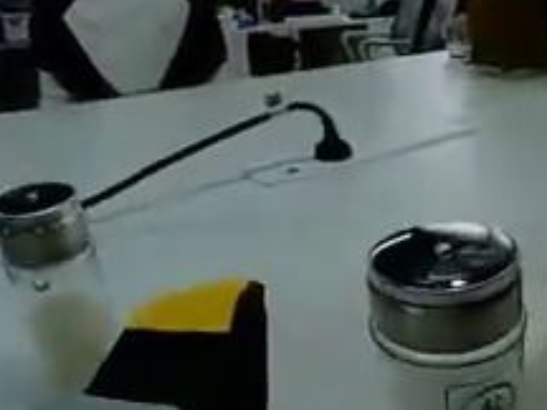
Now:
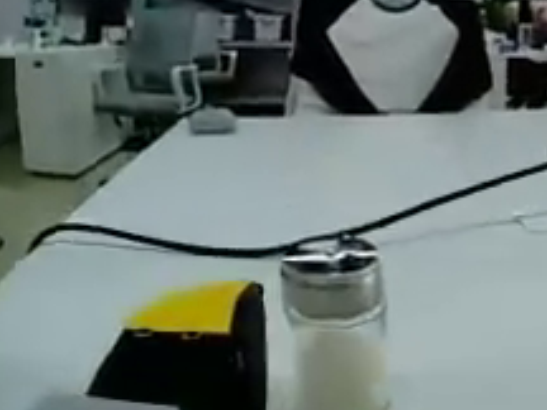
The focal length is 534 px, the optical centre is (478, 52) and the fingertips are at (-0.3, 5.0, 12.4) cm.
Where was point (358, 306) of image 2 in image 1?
[61, 251]
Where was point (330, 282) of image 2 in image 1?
[28, 223]
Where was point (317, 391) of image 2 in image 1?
[52, 351]
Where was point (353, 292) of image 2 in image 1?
[53, 235]
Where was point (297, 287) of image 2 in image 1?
[7, 237]
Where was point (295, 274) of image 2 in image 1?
[3, 223]
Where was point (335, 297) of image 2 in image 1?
[39, 242]
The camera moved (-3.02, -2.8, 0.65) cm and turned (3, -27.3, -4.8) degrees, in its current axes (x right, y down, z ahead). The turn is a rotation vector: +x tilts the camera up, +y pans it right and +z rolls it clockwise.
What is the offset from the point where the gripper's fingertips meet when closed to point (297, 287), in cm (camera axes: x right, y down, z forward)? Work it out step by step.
Same point in image 1: (7, 237)
Lens distortion: significant, but it mostly cancels in the depth
Corrected for the turn = (7, 237) rotated by (-3, 27.3, 4.8) degrees = (329, 200)
Shift in y = 200 − 287 = -87 px
Pixels from centre = 200 − 52 = 148 px
Depth = (focal length × move down − pixels from centre × move ahead) ÷ shift = (534 × (-2.8) − 148 × 0.65) ÷ (-87) = (-1495.2 − 96.2) ÷ (-87) = -1591.4 ÷ (-87) = 18.3 cm
Right of the camera ≈ -7.0 cm
Down from the camera ≈ 9.1 cm
Offset = (right, down, depth) − fingertips = (-7.0, 9.1, 18.3) − (-0.3, 5.0, 12.4) = (-6.7, 4.1, 5.9) cm
Would the fingertips close on that exact spot? no
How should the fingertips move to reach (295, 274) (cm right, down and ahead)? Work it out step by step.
Same point in image 1: (3, 223)
Lens distortion: significant, but it mostly cancels in the depth
Corrected for the turn = (3, 223) rotated by (-3, 27.3, 4.8) degrees = (328, 188)
Shift in y = 188 − 274 = -86 px
Pixels from centre = 188 − 52 = 136 px
Depth = (focal length × move down − pixels from centre × move ahead) ÷ shift = (534 × (-2.8) − 136 × 0.65) ÷ (-86) = (-1495.2 − 88.4) ÷ (-86) = -1583.6 ÷ (-86) = 18.4 cm
Right of the camera ≈ -7.1 cm
Down from the camera ≈ 8.6 cm
Offset = (right, down, depth) − fingertips = (-7.1, 8.6, 18.4) − (-0.3, 5.0, 12.4) = (-6.8, 3.6, 6.0) cm
Would the fingertips close on that exact spot? no
